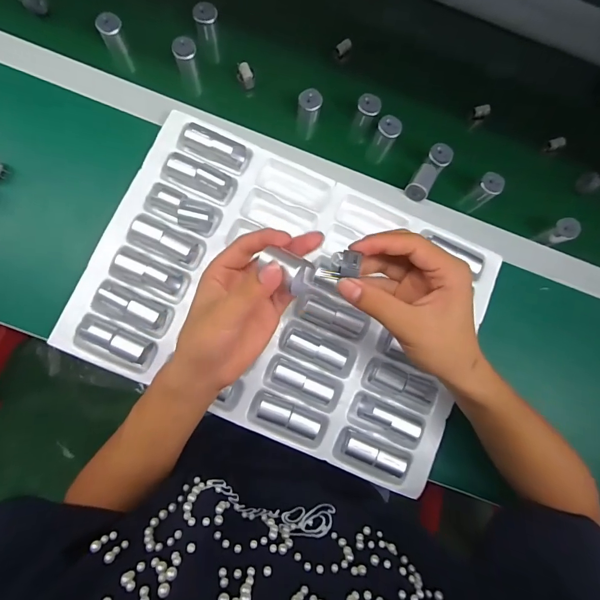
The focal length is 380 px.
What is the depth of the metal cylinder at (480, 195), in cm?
52.0
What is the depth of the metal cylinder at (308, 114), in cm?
51.9
